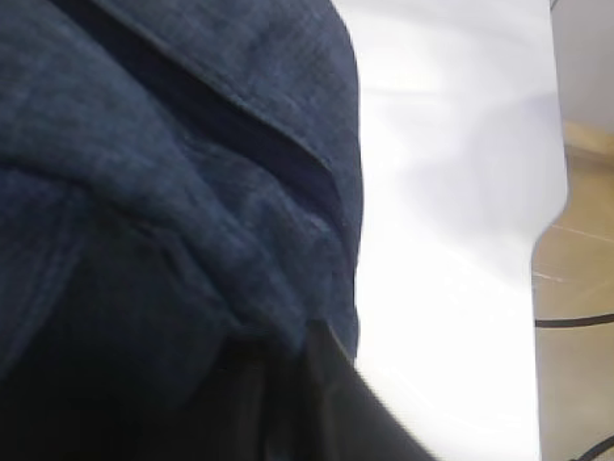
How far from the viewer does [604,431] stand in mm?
1108

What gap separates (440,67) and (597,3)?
2.930 ft

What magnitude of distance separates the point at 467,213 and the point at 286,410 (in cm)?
25.8

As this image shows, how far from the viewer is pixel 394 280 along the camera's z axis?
0.310 meters

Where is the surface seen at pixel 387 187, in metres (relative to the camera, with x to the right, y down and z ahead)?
(0.043, -0.023, 0.344)

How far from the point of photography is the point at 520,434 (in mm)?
279

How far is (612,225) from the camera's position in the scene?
1.351 metres

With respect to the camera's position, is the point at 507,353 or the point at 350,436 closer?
the point at 350,436

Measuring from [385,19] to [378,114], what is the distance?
95 mm

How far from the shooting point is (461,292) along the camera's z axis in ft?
1.032

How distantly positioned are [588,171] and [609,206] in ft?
0.301

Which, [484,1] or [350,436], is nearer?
[350,436]

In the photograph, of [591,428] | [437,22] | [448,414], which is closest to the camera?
[448,414]

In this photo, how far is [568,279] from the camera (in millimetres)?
1256

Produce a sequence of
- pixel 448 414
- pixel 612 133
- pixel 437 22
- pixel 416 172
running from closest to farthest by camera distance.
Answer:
pixel 448 414 → pixel 416 172 → pixel 437 22 → pixel 612 133

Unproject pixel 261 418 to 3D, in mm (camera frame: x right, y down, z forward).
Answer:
(-6, 25, 89)

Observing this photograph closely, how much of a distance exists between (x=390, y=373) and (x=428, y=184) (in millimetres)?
114

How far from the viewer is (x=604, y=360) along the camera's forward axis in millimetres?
1185

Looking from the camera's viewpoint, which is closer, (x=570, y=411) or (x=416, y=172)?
(x=416, y=172)

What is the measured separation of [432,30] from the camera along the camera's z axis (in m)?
0.435

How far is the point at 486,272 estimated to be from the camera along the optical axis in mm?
324

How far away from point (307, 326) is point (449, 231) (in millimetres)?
232

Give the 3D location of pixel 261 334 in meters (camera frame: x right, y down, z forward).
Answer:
(-0.007, 0.017, 0.105)
